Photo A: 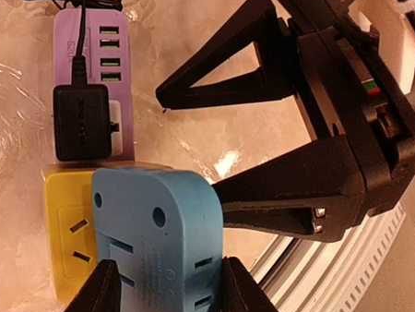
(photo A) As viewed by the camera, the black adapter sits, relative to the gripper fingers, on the left.
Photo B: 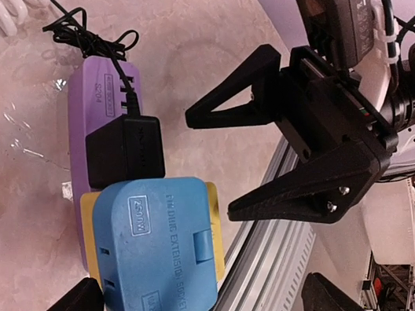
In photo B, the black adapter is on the left.
